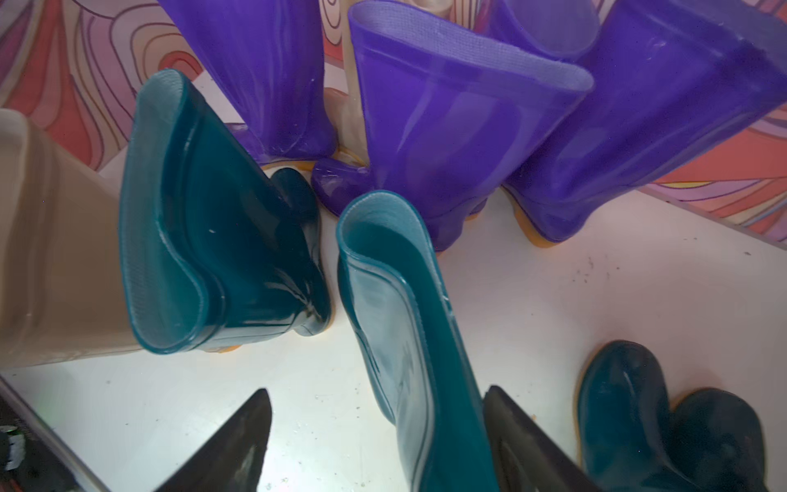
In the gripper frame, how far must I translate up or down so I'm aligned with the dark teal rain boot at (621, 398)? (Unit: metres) It's 0.186 m down in the gripper's frame.
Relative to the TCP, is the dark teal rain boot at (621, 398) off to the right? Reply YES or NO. YES.
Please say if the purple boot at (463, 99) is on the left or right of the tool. Easy: right.
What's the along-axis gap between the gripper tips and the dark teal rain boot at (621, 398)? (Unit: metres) About 0.139 m along the axis.
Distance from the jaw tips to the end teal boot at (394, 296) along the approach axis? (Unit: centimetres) 5.7 cm forward.
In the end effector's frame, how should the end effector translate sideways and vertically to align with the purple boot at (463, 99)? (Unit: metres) You'd move 0.061 m right and 0.087 m up.
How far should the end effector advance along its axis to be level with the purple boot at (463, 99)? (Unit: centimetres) 16.8 cm more.
